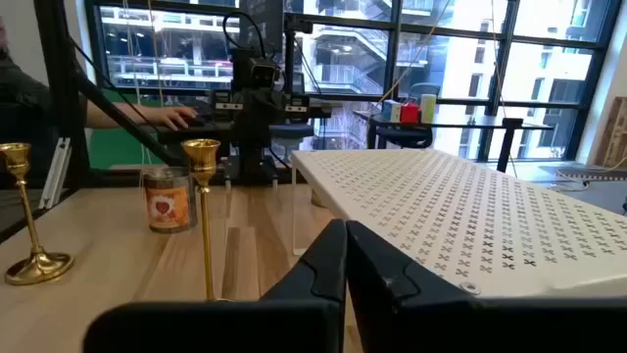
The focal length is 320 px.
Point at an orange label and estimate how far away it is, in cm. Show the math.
Position in the image: (168, 206)
Endpoints: (148, 209), (188, 207)
Apparent size = √((188 - 148)² + (209 - 207)²) = 40 px
Actual size ≈ 6.0 cm
Depth = focal length · actual size / apparent size = 320 · 6.0 / 40 = 48.0 cm
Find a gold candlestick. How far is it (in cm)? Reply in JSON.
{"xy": [44, 266], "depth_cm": 39.1}
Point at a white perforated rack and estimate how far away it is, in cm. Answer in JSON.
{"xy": [506, 236], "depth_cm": 21.5}
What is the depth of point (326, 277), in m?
0.065
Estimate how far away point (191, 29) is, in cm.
322.9
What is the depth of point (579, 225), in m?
0.240
